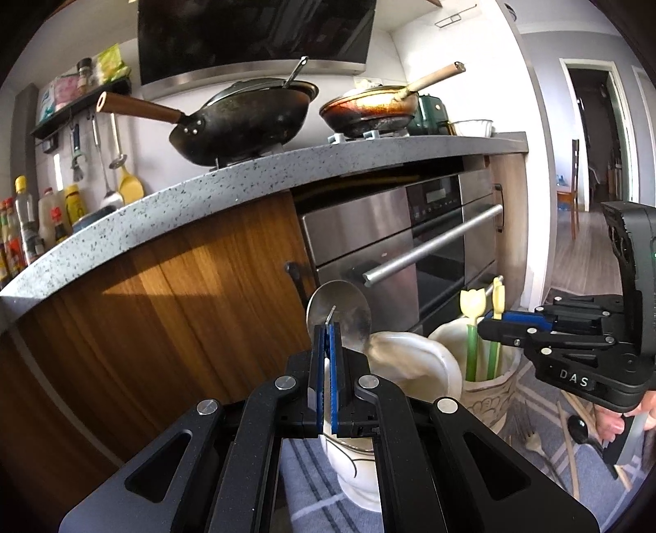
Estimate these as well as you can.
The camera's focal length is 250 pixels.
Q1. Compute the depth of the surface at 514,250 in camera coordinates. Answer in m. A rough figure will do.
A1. Roughly 0.77 metres.

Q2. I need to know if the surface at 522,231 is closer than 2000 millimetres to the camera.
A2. Yes.

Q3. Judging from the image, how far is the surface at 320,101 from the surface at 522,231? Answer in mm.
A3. About 980 millimetres.

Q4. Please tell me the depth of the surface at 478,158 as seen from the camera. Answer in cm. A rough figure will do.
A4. Close to 58 centimetres.

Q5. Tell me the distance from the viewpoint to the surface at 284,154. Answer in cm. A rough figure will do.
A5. Estimated at 27 centimetres.

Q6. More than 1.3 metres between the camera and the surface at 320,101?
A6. No.

